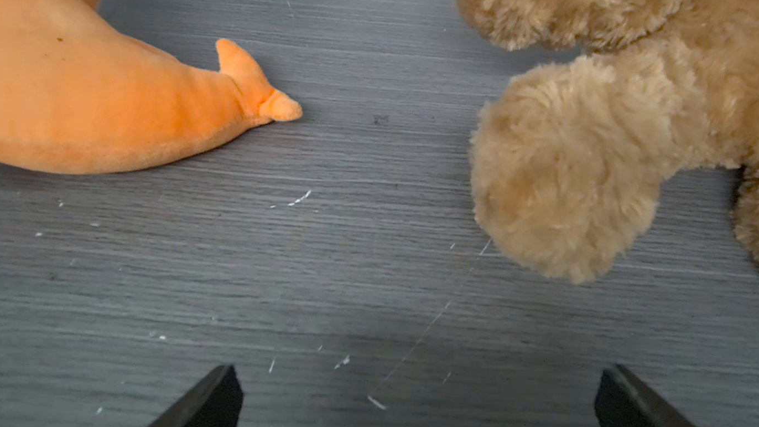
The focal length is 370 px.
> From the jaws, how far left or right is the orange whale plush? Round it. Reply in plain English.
Approximately 6 inches to the left.
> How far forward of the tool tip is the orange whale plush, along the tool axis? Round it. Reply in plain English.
About 3 inches, forward only.
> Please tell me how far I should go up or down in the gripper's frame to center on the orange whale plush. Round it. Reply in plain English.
Approximately 2 inches up.
